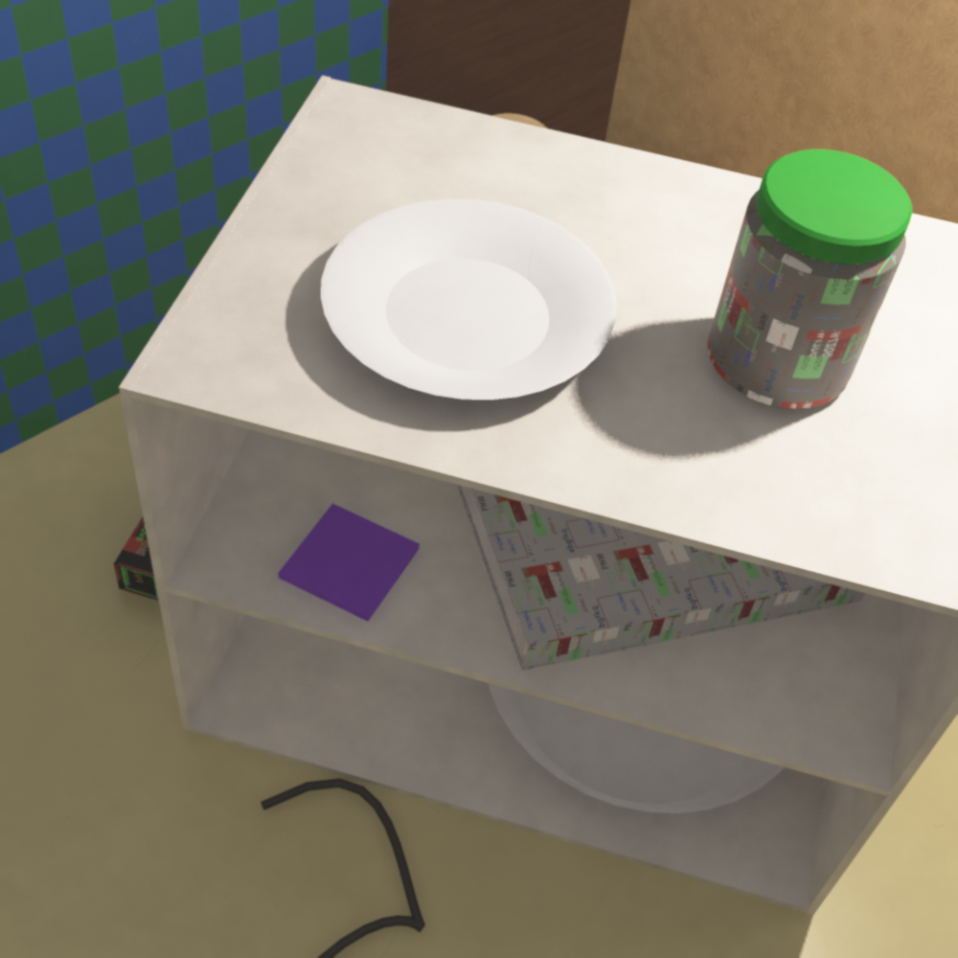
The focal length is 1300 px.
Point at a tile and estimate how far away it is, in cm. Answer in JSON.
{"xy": [349, 561], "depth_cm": 81.0}
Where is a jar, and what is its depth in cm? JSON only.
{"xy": [808, 277], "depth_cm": 61.8}
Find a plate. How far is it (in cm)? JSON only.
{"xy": [468, 299], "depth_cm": 72.1}
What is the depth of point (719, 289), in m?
0.750
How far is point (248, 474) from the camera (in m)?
0.856
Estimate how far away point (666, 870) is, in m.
0.890
